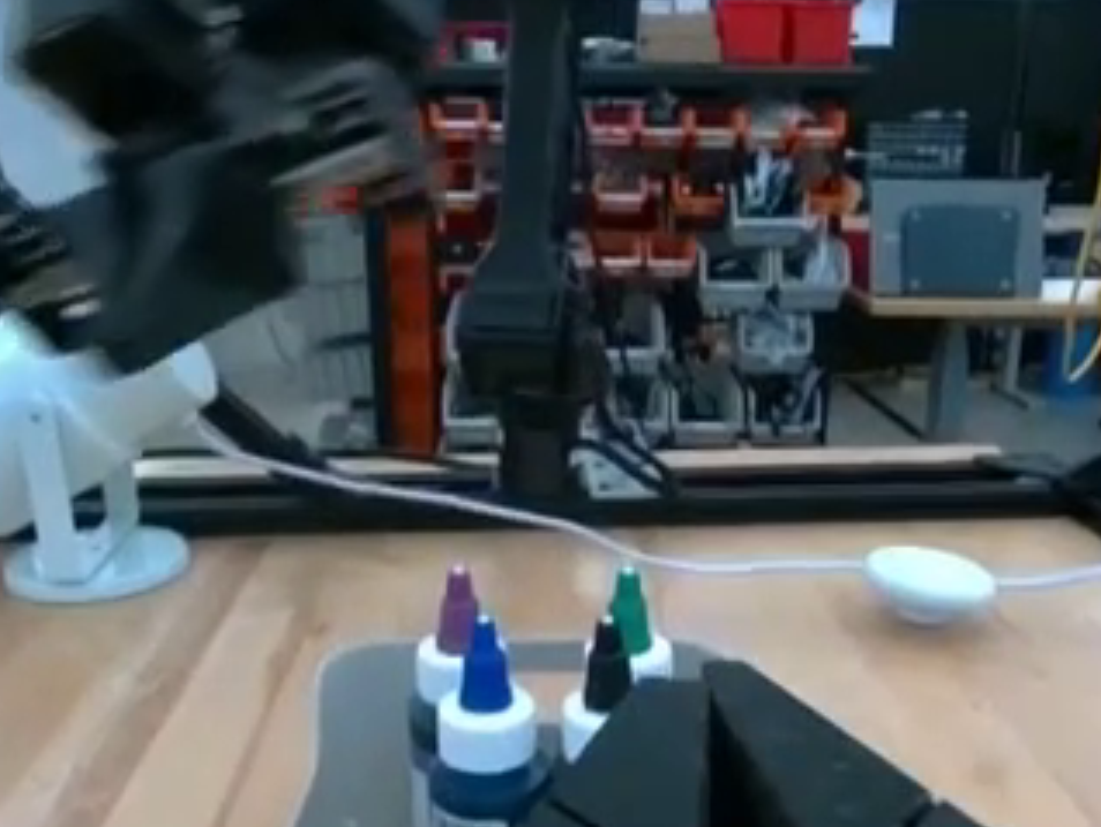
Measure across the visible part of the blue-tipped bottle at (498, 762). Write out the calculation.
Real size ≈ 3.0 cm
Opposite edges: (436, 756), (543, 768)
Size in pixels = √((543 - 436)² + (768 - 756)²) = 108 px
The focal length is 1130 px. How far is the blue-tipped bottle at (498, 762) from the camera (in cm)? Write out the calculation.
Depth = focal length · real size / size in pixels = 1130 · 3.0 / 108 = 31.4 cm
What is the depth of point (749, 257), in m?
2.206
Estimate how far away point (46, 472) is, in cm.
60.2
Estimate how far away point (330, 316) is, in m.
2.675
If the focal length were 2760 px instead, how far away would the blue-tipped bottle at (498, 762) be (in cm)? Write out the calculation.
Depth = focal length · real size / size in pixels = 2760 · 3.0 / 108 = 76.7 cm
